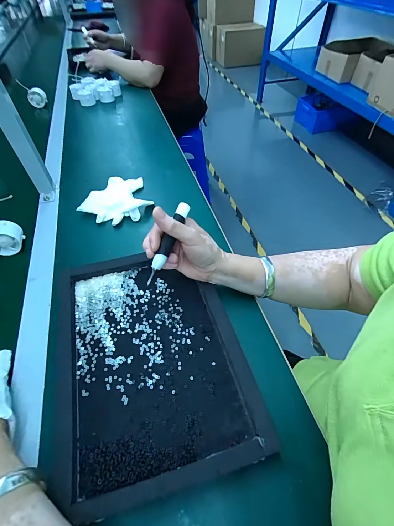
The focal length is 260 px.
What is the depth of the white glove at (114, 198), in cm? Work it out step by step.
Edges: (81, 203), (154, 203)
Real size across the view ≈ 14.9 cm
Apparent size = 154 - 81 = 73 px
Distance = focal length * real size / apparent size = 260 * 14.9 / 73 = 53.1 cm
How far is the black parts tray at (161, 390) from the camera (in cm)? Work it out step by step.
Edges: (89, 264), (170, 493)
Real size across the view ≈ 31.0 cm
Apparent size = sqrt((170 - 89)^2 + (493 - 264)^2) = 243 px
Distance = focal length * real size / apparent size = 260 * 31.0 / 243 = 33.2 cm
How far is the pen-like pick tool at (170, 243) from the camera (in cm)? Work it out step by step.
Edges: (185, 203), (148, 285)
Real size across the view ≈ 11.8 cm
Apparent size = sqrt((185 - 148)^2 + (285 - 203)^2) = 90 px
Distance = focal length * real size / apparent size = 260 * 11.8 / 90 = 34.1 cm
